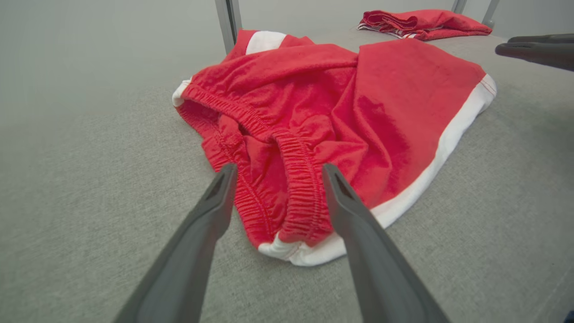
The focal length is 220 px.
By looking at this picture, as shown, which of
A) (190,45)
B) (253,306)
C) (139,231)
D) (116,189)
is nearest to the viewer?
(253,306)

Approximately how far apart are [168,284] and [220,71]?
0.185 meters

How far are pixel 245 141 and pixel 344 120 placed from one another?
0.080 meters

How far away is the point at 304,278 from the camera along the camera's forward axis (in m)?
0.129

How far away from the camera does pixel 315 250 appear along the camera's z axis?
0.441 feet

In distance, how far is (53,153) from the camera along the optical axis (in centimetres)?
21.8

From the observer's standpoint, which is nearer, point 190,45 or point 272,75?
point 272,75

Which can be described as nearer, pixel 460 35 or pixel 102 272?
pixel 102 272

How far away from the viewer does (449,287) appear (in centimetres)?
12.4

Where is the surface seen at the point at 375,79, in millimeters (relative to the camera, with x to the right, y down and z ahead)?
(75, -63, 182)

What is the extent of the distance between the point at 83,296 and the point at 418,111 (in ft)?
0.885

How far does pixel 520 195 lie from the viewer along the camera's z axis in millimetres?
161

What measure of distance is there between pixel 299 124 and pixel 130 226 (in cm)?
14.4

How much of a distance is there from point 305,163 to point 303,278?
0.068 meters

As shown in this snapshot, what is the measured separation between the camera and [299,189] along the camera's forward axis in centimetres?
12.1

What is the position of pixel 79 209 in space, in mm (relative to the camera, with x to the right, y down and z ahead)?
(-159, 42, 165)

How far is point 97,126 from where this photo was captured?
9.73 inches

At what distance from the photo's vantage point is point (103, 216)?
0.159 meters

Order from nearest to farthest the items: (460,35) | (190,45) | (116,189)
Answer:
(116,189) < (460,35) < (190,45)

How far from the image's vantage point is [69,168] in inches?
7.79

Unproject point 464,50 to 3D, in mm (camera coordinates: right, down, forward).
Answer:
(282, -164, 334)

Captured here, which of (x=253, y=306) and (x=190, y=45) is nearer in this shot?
(x=253, y=306)

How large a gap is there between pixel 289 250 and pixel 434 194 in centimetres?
12.0
